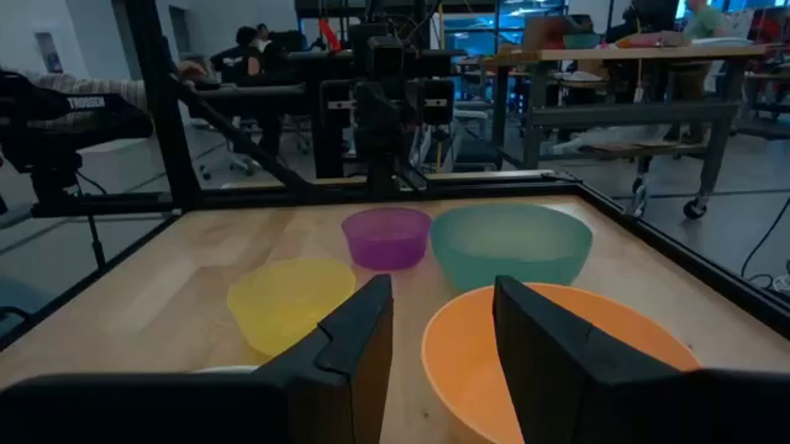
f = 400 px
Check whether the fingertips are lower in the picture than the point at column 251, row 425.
No
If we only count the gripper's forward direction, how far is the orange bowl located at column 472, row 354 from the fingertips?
6.6 inches
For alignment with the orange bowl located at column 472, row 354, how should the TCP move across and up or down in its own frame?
Right by 2.0 inches / down by 6.1 inches
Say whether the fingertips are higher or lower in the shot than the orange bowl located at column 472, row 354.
Higher
